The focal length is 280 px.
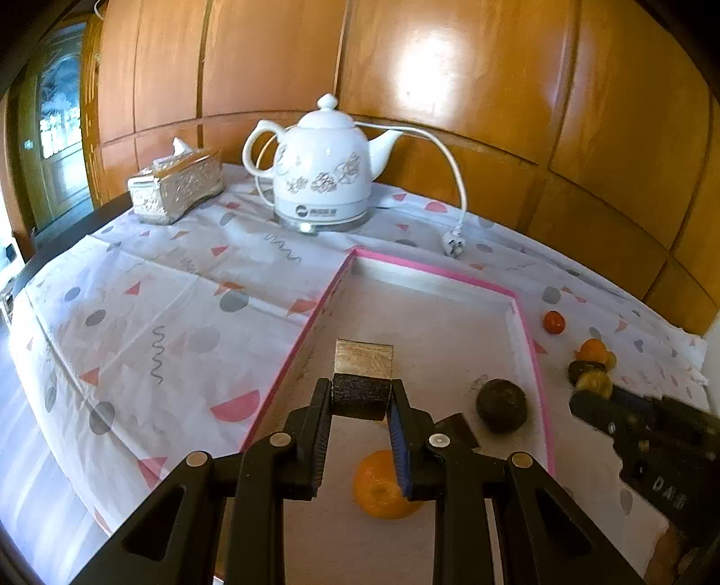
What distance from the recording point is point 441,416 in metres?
0.184

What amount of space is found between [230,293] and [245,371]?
0.324 feet

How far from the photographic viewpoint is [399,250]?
12.85 inches

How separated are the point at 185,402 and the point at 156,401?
0.088ft

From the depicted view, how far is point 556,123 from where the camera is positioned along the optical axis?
0.286m

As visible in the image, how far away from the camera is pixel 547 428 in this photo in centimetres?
15.0

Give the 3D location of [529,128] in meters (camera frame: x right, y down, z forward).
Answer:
(0.286, -0.307, 0.316)

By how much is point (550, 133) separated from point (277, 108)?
1.690 feet

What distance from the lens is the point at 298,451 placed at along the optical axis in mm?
75

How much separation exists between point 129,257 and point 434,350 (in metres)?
0.422

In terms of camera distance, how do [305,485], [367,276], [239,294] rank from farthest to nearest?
1. [367,276]
2. [239,294]
3. [305,485]

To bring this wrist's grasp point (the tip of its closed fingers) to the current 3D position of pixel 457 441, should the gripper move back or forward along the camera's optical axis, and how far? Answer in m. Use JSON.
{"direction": "back", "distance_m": 0.054}

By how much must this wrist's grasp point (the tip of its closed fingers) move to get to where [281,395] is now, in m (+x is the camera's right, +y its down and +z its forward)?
(-0.048, 0.018, 0.036)

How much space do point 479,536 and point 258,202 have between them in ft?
1.661

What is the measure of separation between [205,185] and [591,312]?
692 mm

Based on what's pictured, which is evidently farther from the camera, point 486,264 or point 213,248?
point 486,264

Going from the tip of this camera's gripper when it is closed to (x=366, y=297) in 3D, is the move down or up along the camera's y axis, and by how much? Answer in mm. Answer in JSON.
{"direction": "up", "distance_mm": 50}

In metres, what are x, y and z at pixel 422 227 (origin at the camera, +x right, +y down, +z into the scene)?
(0.105, -0.137, 0.421)

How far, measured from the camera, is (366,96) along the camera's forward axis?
37.7 centimetres

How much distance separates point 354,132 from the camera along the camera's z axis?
1.050 ft

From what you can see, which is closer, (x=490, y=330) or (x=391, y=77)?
(x=490, y=330)

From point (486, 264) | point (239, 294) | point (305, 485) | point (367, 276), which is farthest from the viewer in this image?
point (486, 264)

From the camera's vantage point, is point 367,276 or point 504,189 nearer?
point 367,276

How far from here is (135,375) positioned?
17.2 cm

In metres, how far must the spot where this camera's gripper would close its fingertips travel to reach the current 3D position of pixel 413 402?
0.079

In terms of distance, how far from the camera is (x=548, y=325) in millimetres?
275

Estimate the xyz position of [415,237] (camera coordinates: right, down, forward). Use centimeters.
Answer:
(8.4, -11.1, 39.0)
